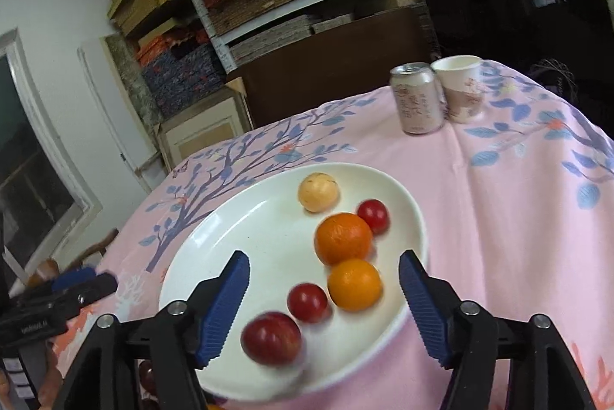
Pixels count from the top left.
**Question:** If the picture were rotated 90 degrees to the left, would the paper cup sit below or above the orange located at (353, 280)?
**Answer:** Above.

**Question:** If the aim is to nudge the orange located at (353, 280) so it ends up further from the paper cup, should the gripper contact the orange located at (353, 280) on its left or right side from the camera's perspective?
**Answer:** Right.

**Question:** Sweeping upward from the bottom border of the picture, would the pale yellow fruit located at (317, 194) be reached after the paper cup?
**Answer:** No.

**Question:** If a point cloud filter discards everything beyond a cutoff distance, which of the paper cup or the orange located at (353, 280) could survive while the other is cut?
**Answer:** The orange.

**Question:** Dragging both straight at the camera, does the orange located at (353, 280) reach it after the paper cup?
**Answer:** No.

